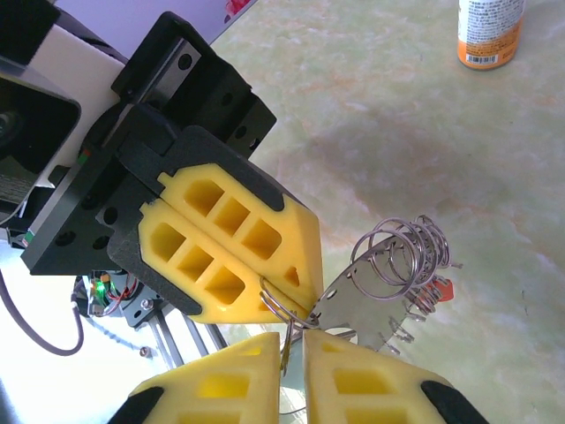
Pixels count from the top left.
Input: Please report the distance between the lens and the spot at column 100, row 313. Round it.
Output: Around 41 centimetres
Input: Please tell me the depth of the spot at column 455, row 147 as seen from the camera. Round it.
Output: Around 32 centimetres
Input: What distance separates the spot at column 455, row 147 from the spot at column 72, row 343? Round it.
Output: Around 49 centimetres
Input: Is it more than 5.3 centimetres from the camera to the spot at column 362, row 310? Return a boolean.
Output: True
